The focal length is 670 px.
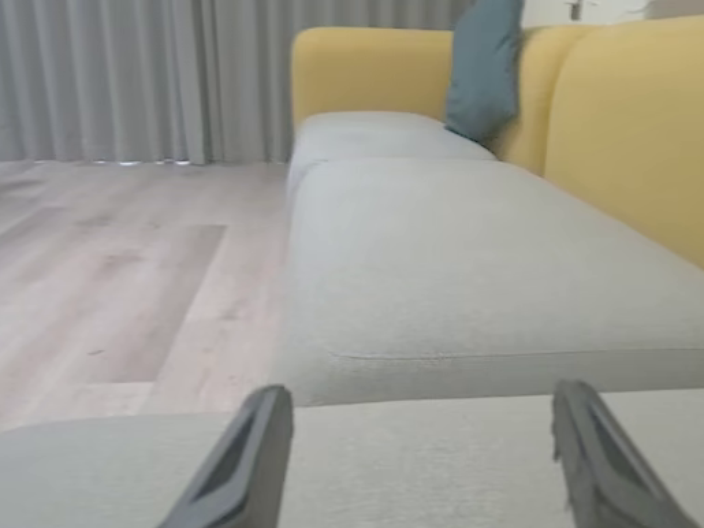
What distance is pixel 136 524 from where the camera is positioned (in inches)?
13.52

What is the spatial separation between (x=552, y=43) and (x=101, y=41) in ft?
8.596

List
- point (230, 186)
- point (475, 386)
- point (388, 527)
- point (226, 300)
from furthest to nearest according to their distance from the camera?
1. point (230, 186)
2. point (226, 300)
3. point (475, 386)
4. point (388, 527)

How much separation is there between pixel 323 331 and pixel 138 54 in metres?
3.304

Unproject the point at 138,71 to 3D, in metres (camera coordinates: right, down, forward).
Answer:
(-1.073, -0.965, 3.645)

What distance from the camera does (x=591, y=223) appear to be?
3.358 feet

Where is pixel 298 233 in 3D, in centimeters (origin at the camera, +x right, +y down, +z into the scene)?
(-8.4, -4.7, 111.3)

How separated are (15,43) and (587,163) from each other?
3205mm

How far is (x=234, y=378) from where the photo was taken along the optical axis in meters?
1.321

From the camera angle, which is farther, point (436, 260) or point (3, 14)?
point (3, 14)

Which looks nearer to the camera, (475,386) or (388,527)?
(388,527)

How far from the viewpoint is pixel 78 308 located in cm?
167.7

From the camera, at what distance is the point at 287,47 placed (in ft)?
11.999

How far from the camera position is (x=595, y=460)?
8.0 cm

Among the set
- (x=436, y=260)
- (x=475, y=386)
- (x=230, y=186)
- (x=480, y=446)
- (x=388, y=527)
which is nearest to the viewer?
(x=388, y=527)

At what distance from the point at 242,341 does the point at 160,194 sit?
1.616 metres

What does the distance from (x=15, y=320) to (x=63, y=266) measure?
0.412m

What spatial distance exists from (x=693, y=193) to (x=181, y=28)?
10.178 feet

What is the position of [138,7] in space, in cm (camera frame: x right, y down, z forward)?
(-104.1, -125.4, 356.6)

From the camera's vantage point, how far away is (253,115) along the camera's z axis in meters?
3.741

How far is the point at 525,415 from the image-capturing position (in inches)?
17.62

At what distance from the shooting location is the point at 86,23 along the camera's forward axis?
3578 mm

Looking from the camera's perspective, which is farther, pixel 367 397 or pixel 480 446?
pixel 367 397
